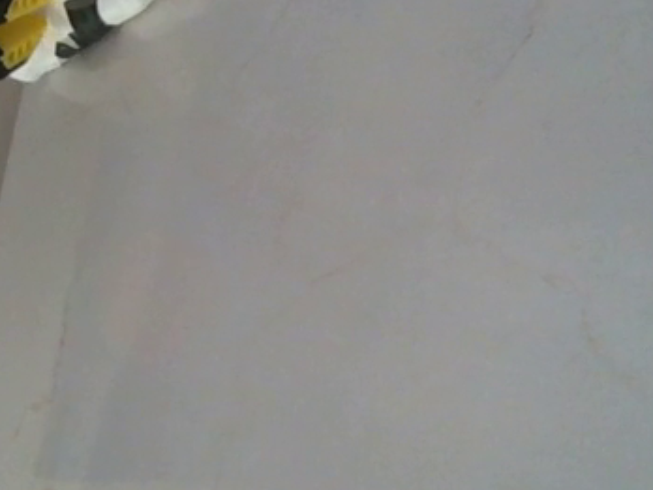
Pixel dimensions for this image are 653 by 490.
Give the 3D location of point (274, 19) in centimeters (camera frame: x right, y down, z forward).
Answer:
(-3.0, -12.6, 41.7)

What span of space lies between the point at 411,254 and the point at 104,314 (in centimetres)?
25.6

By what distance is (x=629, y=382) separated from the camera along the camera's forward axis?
23.8cm

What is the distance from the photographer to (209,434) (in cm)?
37.5

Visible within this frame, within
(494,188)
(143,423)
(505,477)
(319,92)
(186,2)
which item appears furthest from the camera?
(186,2)

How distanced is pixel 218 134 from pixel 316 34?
8.4 centimetres

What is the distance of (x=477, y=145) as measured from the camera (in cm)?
30.0

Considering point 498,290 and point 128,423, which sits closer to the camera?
point 498,290

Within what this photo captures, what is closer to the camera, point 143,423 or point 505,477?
point 505,477

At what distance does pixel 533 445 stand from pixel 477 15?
0.17 metres

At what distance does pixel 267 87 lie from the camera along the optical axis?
40.7 centimetres

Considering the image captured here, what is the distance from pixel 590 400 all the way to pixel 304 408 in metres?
0.13

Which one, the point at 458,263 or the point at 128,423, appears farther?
the point at 128,423

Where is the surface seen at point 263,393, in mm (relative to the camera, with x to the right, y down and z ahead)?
(-31, 71, 353)

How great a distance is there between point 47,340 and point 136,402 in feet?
0.48

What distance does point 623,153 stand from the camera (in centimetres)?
25.8

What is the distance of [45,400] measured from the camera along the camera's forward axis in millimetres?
517

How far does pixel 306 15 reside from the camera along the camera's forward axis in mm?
397

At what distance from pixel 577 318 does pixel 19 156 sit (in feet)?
1.85

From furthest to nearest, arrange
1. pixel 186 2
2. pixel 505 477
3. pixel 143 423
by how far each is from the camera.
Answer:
1. pixel 186 2
2. pixel 143 423
3. pixel 505 477

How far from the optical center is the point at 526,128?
286mm

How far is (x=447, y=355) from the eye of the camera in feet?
0.94

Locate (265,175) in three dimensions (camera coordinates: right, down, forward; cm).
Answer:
(-3.3, -3.6, 39.0)
